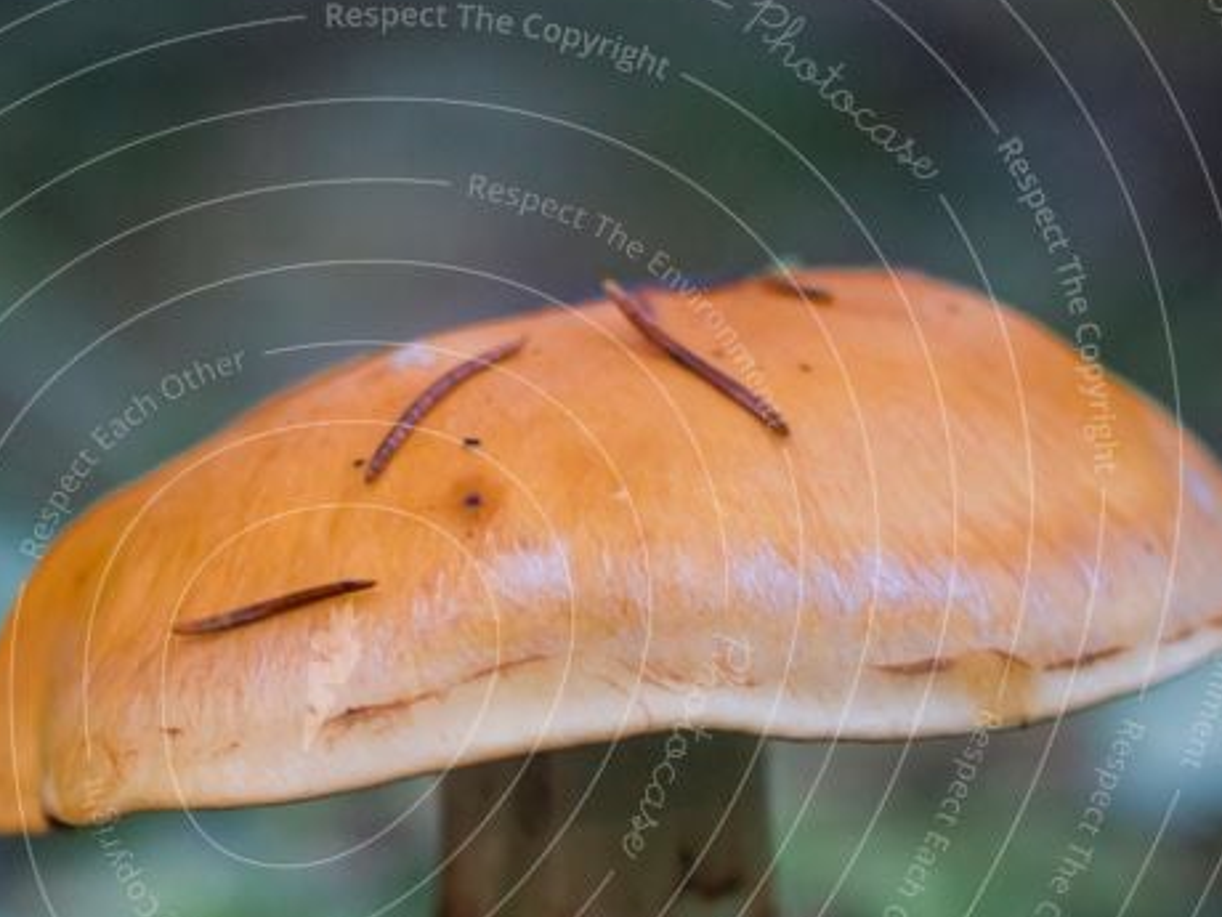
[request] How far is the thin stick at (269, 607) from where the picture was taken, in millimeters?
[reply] ~160 millimeters
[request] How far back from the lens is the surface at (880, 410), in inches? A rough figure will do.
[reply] ~6 inches
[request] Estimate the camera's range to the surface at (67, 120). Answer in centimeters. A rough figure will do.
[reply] ~33 centimeters
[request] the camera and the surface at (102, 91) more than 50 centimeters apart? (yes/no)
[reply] no
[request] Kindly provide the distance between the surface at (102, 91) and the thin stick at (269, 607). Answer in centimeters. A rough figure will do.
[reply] ~19 centimeters
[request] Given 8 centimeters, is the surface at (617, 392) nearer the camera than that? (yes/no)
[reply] no
